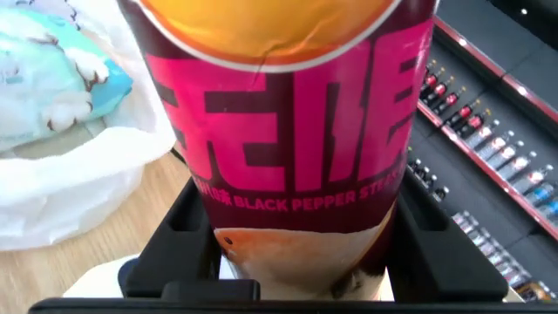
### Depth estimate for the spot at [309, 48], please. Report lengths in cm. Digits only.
5

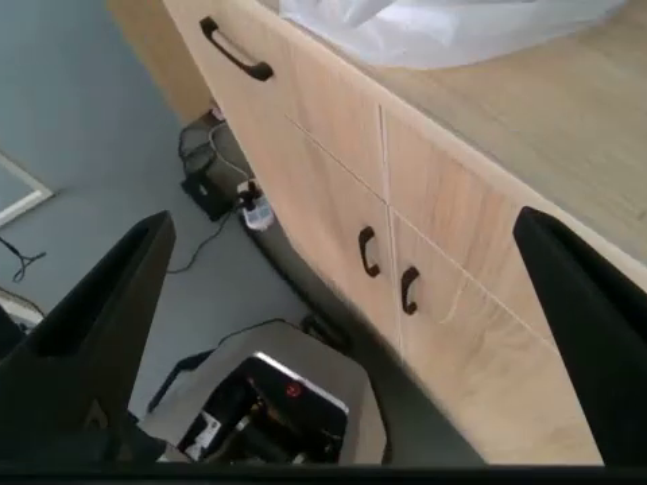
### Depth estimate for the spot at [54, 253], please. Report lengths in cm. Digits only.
141

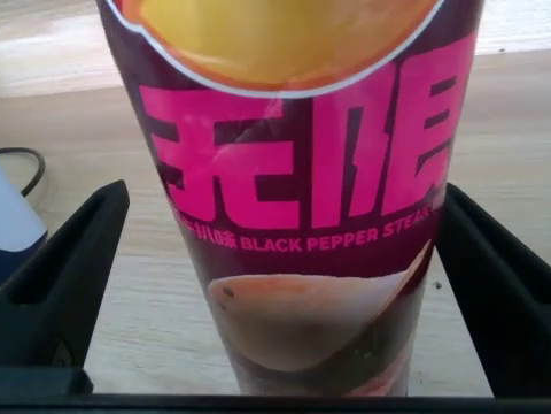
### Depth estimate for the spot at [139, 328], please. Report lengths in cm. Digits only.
19

